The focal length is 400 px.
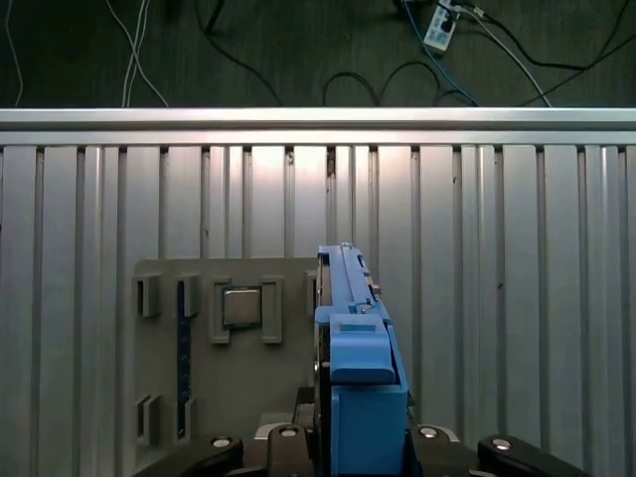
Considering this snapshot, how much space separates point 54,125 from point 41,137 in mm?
16

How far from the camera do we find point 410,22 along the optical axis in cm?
120.1

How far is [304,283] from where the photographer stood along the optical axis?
359mm

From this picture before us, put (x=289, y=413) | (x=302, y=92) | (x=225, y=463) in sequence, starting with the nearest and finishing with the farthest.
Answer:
(x=225, y=463)
(x=289, y=413)
(x=302, y=92)

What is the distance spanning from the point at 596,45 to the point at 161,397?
1.518m

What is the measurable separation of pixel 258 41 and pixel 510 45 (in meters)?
0.775

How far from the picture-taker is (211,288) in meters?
0.351

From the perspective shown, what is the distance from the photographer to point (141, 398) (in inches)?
13.75

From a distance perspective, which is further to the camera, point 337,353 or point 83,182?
point 83,182

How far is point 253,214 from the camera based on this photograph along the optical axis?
369 mm

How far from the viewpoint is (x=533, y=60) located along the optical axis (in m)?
1.206

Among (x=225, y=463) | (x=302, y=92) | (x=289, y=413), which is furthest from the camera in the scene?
(x=302, y=92)

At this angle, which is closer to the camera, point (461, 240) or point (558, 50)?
point (461, 240)

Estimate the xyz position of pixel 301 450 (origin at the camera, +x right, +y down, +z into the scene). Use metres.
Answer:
(-0.004, 0.053, 0.100)

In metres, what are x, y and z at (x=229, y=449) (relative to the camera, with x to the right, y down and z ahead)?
(-0.022, 0.052, 0.099)

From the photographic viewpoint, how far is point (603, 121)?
371 mm

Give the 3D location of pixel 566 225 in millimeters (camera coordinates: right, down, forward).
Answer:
(238, -17, 371)

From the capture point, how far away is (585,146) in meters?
0.372

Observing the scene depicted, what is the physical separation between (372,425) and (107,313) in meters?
0.335

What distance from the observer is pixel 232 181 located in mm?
371

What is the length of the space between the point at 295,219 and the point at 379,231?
79 millimetres

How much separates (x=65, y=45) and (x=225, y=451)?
1539 millimetres

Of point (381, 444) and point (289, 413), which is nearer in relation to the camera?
point (381, 444)
